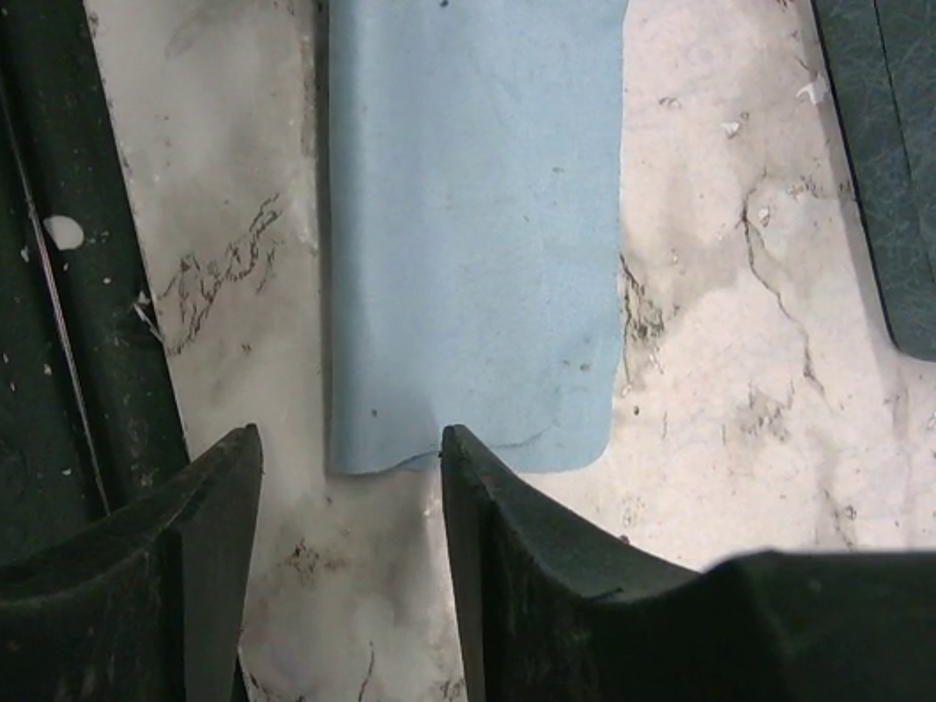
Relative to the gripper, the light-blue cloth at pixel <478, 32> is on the right.
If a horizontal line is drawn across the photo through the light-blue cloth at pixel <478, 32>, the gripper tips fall below it.
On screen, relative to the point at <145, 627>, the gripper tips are higher.
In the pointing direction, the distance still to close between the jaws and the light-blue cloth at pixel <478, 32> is 3 inches.
